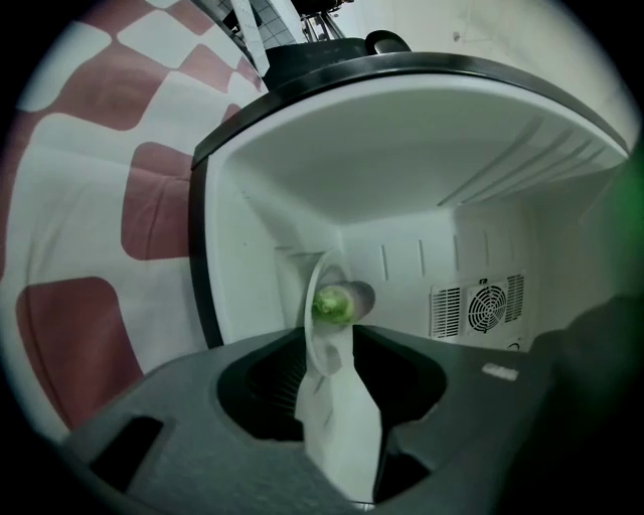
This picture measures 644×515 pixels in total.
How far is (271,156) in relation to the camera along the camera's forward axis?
0.222 feet

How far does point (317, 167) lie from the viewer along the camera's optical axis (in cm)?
8.6

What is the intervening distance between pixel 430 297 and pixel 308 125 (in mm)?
272

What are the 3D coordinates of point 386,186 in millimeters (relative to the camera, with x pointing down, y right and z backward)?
(-64, 57, -126)

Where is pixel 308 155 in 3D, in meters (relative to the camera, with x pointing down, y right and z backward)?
(-0.055, -0.009, -0.073)

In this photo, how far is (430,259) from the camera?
0.21 meters

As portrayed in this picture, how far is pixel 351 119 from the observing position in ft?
0.17

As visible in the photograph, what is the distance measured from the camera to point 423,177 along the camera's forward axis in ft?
0.36

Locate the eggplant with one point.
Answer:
[329, 304]

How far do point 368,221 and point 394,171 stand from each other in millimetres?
140

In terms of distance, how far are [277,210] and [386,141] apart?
8.1cm

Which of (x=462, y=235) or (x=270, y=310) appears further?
(x=462, y=235)

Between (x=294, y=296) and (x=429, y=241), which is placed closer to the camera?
(x=294, y=296)

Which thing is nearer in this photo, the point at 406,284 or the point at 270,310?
the point at 270,310

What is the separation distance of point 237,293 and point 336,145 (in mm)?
91

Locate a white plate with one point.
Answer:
(337, 412)

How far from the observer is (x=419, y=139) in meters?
0.06

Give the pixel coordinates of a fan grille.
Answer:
(482, 304)

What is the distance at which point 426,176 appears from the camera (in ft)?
0.35

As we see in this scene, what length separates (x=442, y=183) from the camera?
0.12 metres
